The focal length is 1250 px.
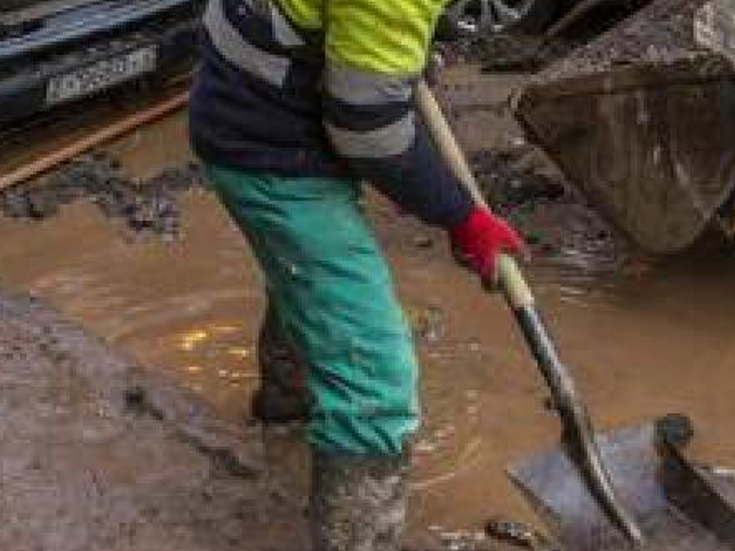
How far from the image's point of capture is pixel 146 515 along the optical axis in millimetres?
3147

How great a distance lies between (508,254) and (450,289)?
174 centimetres

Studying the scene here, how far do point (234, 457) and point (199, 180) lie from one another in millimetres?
2018

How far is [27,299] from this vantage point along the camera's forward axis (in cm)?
424

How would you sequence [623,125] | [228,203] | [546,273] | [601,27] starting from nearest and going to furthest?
[228,203], [623,125], [546,273], [601,27]

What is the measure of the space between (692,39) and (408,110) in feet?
5.71

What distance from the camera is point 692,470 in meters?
2.79

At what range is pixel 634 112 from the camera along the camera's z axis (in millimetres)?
3682

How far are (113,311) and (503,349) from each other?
130 centimetres

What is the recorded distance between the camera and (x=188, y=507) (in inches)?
126

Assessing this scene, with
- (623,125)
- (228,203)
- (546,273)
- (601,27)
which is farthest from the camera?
(601,27)

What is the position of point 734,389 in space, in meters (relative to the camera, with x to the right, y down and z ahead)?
(1.01, 0.31, 3.77)

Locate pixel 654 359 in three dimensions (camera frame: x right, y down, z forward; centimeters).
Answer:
(83, 24, 391)

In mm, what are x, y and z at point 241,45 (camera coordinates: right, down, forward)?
(-252, -458, 2457)

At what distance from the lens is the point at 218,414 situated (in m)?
3.61

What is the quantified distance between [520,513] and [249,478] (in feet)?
2.25

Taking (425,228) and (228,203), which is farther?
(425,228)

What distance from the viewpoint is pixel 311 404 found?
139 inches

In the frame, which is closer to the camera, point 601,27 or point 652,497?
point 652,497

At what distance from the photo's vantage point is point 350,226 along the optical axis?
2568 mm

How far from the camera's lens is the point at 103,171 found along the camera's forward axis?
5274 millimetres

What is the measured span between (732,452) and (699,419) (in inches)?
6.3
